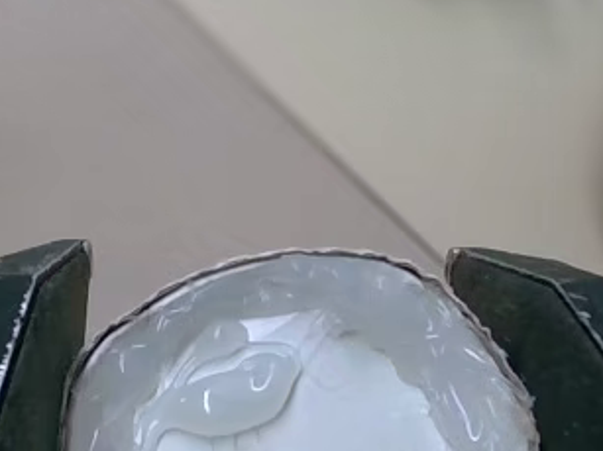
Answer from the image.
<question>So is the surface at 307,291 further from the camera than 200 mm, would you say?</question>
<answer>no</answer>
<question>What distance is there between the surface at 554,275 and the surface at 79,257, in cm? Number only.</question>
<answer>5.6</answer>
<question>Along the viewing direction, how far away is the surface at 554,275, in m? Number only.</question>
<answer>0.088</answer>
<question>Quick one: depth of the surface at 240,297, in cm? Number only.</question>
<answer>9.6</answer>
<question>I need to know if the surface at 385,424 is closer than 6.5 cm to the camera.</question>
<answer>no</answer>
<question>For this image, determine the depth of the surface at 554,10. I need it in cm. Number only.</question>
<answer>43.3</answer>
